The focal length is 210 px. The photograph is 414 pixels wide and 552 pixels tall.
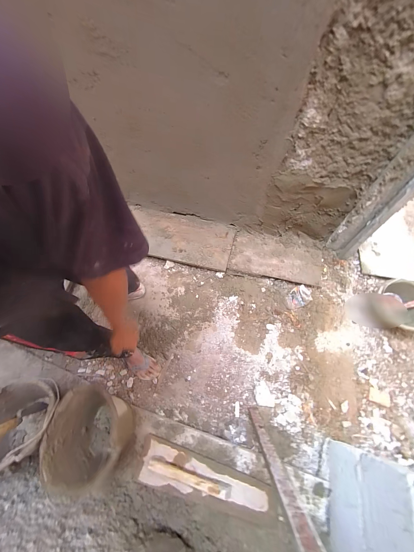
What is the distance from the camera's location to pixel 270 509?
2.331 feet

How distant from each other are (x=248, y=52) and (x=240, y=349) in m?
1.12

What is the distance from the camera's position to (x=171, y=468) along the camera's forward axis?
0.77 m

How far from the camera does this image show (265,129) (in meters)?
0.79

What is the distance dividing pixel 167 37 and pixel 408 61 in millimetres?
696

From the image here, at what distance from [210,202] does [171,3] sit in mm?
693

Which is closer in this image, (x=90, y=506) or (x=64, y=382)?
(x=90, y=506)

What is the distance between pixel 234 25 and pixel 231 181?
50.6 centimetres

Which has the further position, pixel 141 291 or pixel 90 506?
pixel 141 291

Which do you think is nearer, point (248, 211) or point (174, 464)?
point (174, 464)

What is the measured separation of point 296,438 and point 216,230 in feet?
3.57

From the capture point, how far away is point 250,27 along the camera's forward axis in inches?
23.02

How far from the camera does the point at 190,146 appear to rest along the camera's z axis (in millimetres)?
928

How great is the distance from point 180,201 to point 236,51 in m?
0.69

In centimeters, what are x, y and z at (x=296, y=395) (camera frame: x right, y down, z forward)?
(40.4, 53.8, 93.3)

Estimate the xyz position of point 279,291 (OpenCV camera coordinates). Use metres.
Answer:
(0.401, 0.087, 1.147)

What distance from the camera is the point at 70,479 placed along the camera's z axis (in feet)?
2.38

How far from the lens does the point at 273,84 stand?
669mm

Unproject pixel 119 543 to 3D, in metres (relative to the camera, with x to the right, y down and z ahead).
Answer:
(-0.257, 0.788, 0.611)

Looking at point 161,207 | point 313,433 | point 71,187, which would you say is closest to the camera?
point 71,187

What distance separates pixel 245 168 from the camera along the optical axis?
950 mm

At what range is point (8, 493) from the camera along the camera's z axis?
0.65m

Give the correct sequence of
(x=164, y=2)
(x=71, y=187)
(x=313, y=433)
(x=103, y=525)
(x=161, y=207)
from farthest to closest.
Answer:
(x=161, y=207) > (x=313, y=433) > (x=103, y=525) > (x=164, y=2) > (x=71, y=187)
